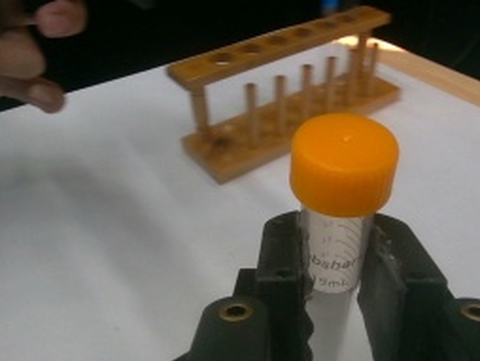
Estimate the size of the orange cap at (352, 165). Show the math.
Physical span ≈ 1.7 cm
Edges: (291, 165), (395, 165)
Span in pixels = 395 - 291 = 104 px
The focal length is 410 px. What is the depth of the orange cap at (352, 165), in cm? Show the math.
Depth = focal length · physical span / span in pixels = 410 · 1.7 / 104 = 6.7 cm
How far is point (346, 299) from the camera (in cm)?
9.5
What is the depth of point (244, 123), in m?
0.404
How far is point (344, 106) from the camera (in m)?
0.425
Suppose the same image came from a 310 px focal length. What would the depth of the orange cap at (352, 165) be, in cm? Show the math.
Depth = focal length · physical span / span in pixels = 310 · 1.7 / 104 = 5.1 cm
